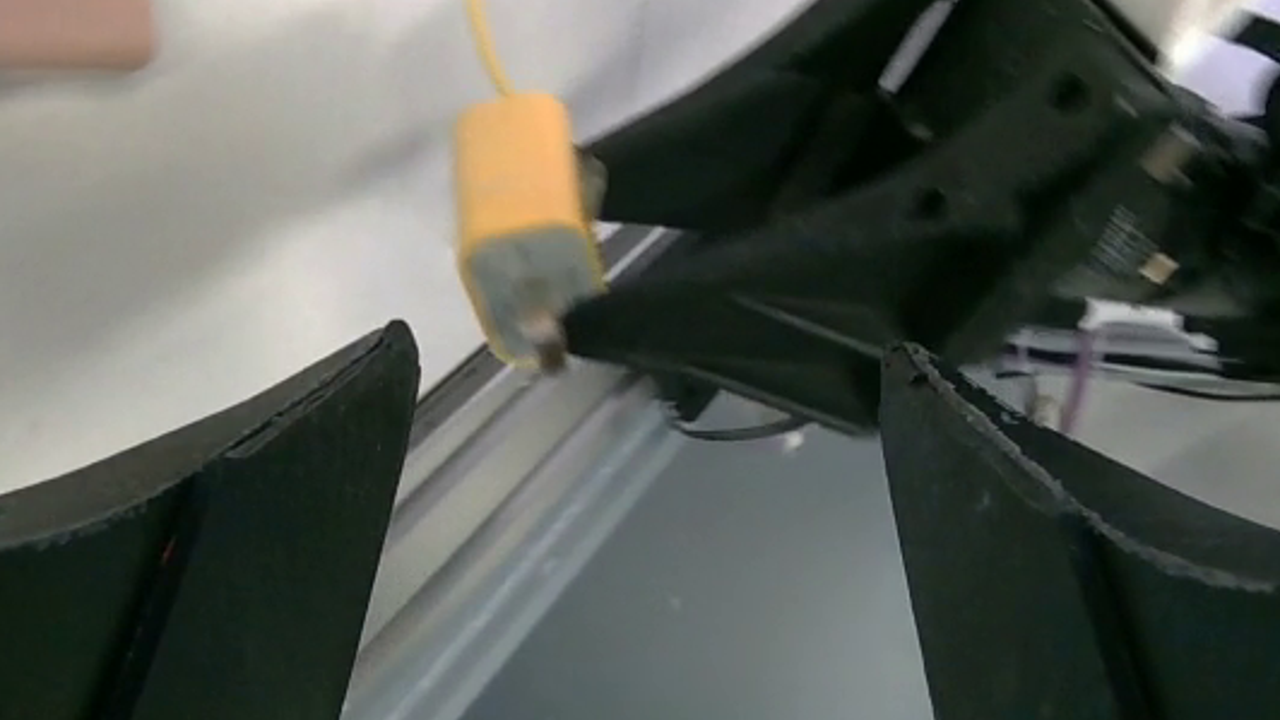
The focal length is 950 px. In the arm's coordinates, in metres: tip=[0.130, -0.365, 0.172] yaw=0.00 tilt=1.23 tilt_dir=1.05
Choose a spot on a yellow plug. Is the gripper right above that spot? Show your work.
Yellow plug: pixel (530, 261)
Going straight down, the gripper lands at: (157, 334)
Error right in the picture ≈ 0.016 m
Error up in the picture ≈ 0.017 m
Picture right, in the arm's axes = (cos(yaw), sin(yaw)) = (cos(0.00), sin(0.00)) = (1.000, 0.000)
Picture up, in the arm's axes = (-sin(yaw), cos(yaw)) = (0.000, 1.000)
Move = error right × picture right + error up × picture up = 0.016 × (1.000, 0.000) + 0.017 × (0.000, 1.000) = (0.016, 0.017) m
New position = tip + move = (0.130, -0.365) + (0.016, 0.017) = (0.146, -0.348) m
Distance to move = √(0.016² + 0.017²) = 0.023 m
Lined up (within 0.02 m)? 0.023 ≥ 0.02, so no
